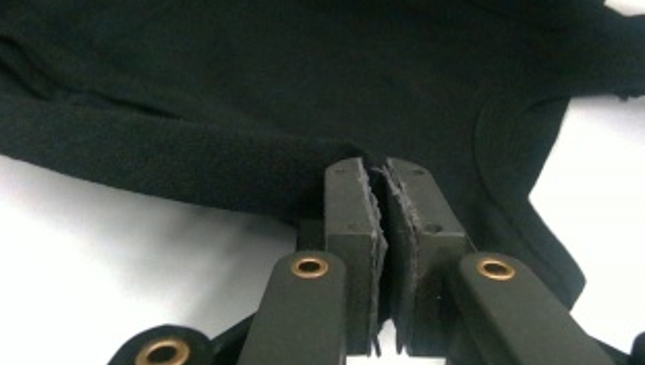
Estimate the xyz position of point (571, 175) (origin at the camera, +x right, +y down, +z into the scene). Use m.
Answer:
(0.110, -0.003, 0.195)

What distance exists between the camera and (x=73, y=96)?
20.2cm

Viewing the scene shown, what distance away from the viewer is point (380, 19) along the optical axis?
244 millimetres

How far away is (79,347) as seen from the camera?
0.479 ft

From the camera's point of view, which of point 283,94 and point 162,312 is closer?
point 162,312

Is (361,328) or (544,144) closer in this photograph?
(361,328)

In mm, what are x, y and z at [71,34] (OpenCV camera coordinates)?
(-124, -73, 222)

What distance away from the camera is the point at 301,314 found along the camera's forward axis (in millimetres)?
62

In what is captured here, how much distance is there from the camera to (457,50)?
23.1 cm

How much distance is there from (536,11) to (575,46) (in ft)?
0.096

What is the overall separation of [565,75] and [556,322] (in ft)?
0.658

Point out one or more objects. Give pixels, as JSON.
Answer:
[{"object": "black cloth", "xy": [206, 146]}]

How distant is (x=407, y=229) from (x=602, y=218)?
0.471 ft

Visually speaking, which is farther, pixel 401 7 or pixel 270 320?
pixel 401 7

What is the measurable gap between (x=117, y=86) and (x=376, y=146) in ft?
0.393

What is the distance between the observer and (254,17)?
23.8cm

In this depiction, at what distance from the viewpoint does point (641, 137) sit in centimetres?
21.0

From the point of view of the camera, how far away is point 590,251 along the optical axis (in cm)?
17.4
